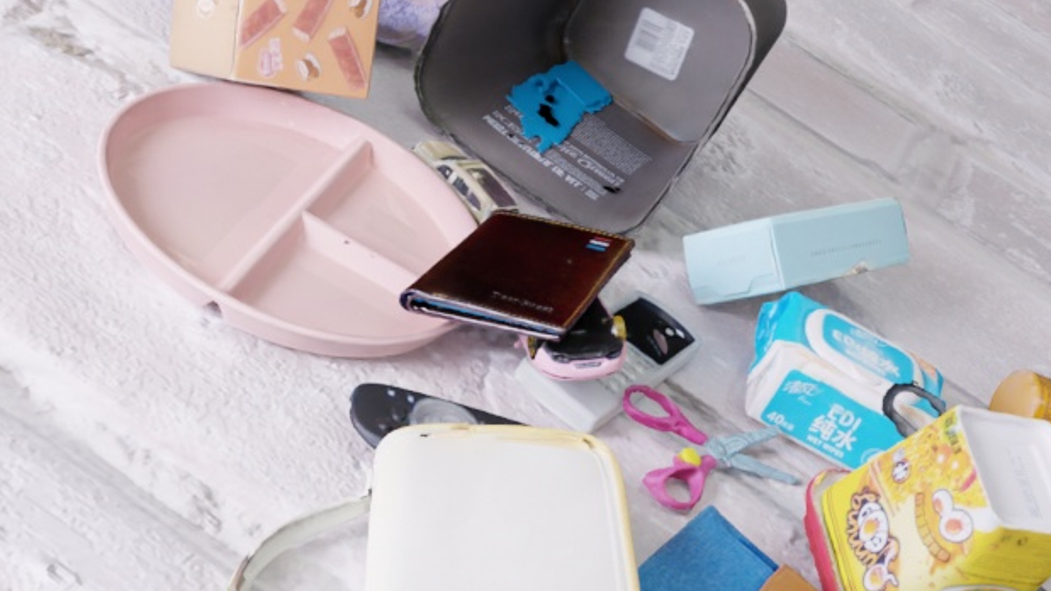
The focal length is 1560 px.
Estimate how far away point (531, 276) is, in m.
0.87
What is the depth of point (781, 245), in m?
1.06
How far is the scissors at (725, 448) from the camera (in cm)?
91.5
